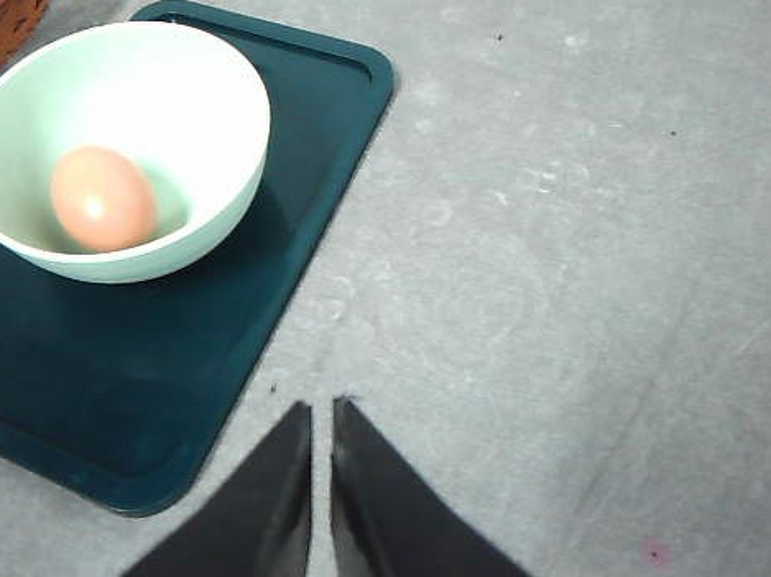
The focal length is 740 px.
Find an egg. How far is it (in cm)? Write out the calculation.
Position in the image: (102, 198)
Edge pixels: (54, 207), (152, 188)
Apparent size = sqrt((152 - 54)^2 + (207 - 188)^2) = 100 px
Real size ≈ 4.3 cm
Distance from the camera = focal length * real size / apparent size = 740 * 4.3 / 100 = 31.8 cm
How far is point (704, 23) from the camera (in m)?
0.42
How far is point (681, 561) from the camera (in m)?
0.27
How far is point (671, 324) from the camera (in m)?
0.32
